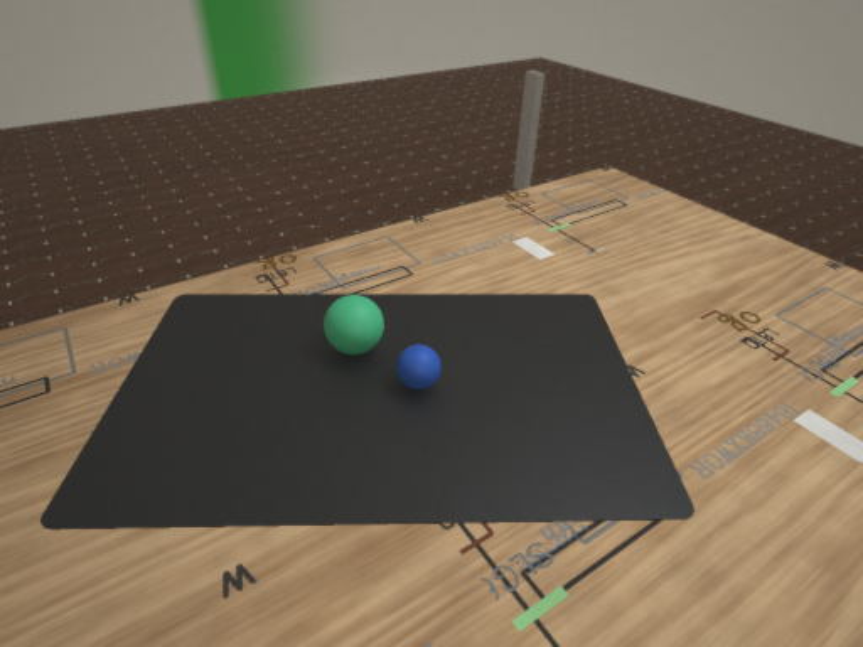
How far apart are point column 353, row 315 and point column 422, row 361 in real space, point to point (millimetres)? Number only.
79
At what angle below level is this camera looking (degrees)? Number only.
37
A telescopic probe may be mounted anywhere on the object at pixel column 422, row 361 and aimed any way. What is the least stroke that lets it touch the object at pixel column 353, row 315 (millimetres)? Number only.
32
